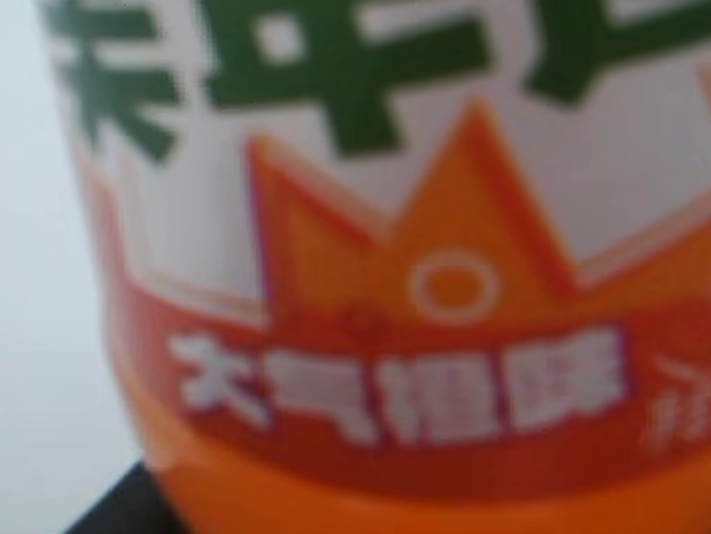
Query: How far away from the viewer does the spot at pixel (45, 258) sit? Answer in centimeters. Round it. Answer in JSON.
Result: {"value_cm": 23}
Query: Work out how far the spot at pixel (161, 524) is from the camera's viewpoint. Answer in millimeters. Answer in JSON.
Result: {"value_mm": 97}
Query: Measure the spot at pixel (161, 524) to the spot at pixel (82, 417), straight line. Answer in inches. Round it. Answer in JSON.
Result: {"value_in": 4}
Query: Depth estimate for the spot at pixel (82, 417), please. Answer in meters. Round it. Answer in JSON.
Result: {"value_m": 0.19}
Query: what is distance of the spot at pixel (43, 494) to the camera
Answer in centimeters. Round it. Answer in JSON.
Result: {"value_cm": 18}
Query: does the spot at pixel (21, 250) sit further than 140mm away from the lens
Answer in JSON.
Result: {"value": true}
